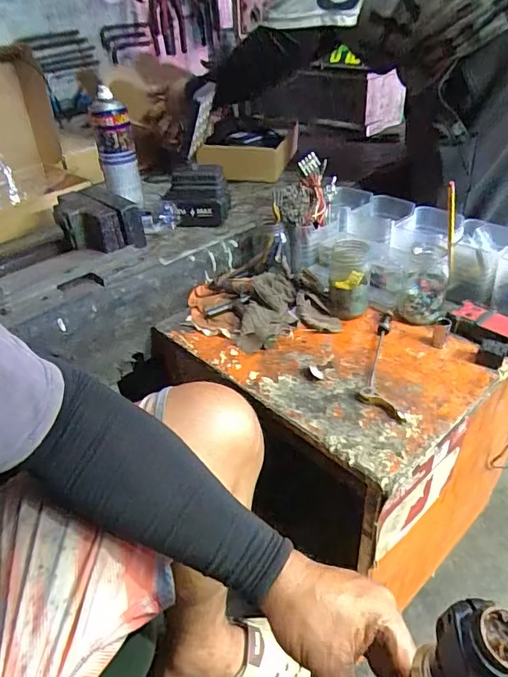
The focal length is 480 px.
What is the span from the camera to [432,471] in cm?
59.2

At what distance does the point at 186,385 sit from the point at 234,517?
0.174 meters

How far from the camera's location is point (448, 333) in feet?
2.160

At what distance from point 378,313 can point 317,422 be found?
244 millimetres

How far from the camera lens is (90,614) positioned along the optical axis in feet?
1.407

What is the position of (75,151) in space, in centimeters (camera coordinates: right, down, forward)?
(-39.7, -41.6, 106.8)

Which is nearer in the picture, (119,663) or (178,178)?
(119,663)

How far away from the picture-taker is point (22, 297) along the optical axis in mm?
661

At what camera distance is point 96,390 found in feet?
1.435

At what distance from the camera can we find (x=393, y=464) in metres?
0.509

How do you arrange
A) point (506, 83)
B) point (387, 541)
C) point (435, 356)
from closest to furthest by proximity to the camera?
point (387, 541) → point (435, 356) → point (506, 83)

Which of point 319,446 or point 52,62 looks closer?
point 319,446

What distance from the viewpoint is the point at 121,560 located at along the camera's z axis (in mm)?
452

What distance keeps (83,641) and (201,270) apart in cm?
53.7

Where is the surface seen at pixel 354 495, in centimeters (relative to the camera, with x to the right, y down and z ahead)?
(17.0, 26.5, 81.2)

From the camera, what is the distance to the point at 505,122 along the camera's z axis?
771mm

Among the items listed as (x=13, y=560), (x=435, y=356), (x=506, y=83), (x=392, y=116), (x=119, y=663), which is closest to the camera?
(x=13, y=560)

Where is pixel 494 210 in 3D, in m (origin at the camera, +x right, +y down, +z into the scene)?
(0.446, -0.237, 0.891)

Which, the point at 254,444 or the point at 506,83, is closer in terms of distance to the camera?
the point at 254,444

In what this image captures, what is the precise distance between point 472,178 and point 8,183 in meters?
0.839

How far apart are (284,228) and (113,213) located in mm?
278

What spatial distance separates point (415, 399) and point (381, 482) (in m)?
0.134

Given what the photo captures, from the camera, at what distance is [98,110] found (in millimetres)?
821
